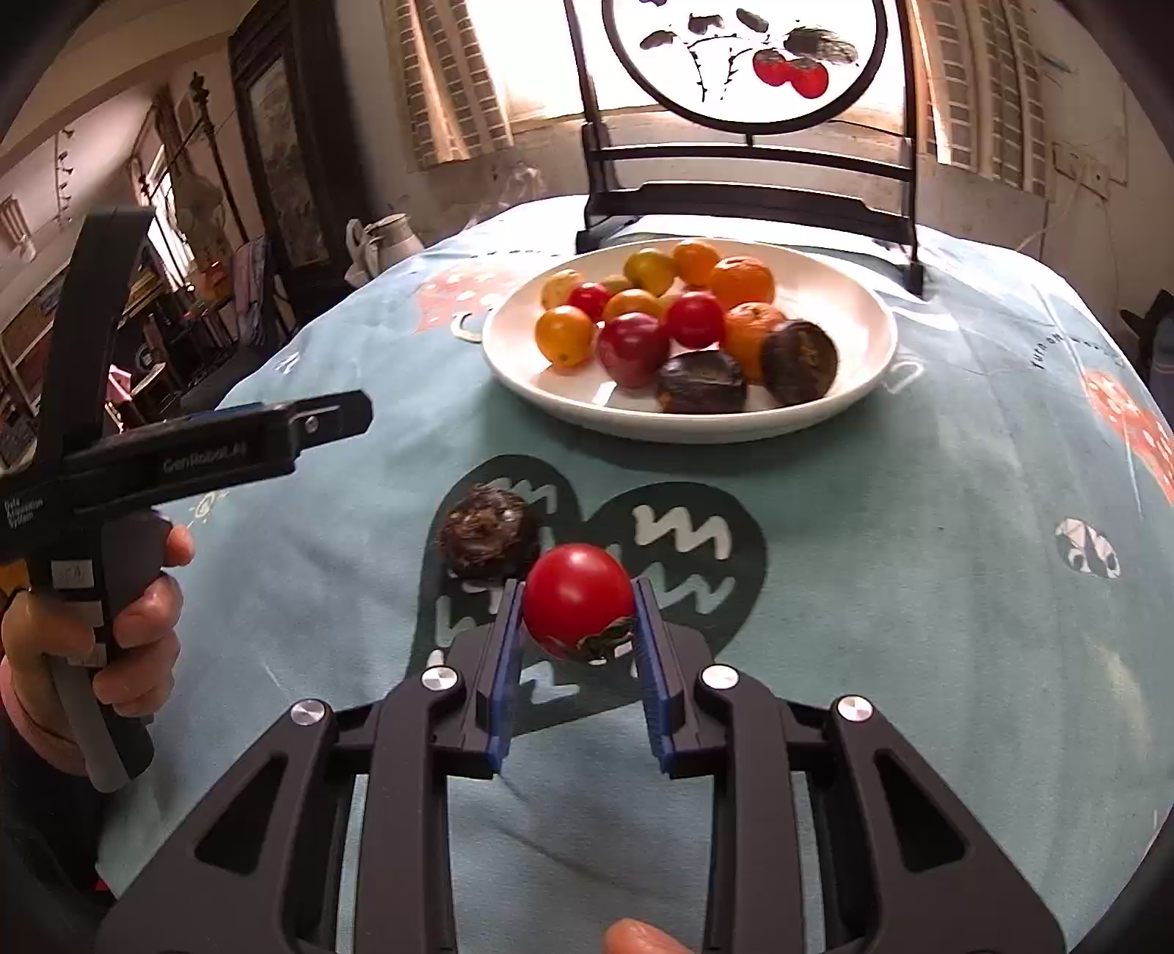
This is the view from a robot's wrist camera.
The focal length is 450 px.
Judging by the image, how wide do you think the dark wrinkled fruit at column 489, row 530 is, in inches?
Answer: 1.6
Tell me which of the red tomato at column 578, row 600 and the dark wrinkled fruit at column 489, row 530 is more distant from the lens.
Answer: dark wrinkled fruit
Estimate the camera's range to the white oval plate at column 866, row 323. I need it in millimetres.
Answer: 226
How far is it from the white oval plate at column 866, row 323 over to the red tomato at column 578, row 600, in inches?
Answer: 9.8
